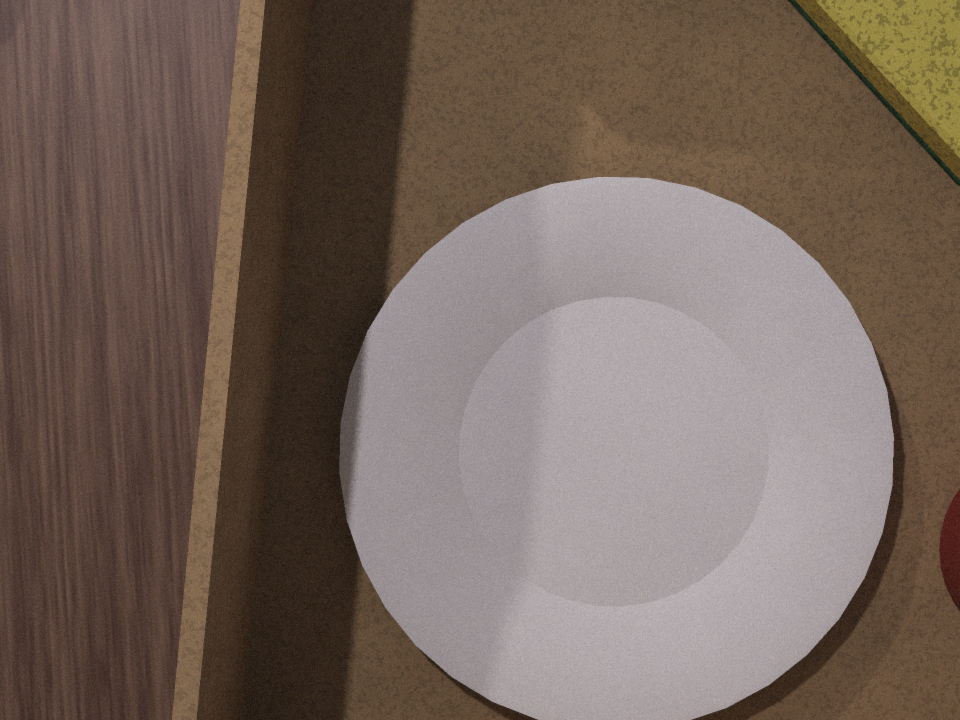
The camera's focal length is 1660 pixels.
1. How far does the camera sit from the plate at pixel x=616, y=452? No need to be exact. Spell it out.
sixty centimetres
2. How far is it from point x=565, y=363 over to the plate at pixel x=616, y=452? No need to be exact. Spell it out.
four centimetres
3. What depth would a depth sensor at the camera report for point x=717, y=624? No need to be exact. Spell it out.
sixty centimetres
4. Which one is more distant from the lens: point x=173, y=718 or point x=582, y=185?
point x=582, y=185
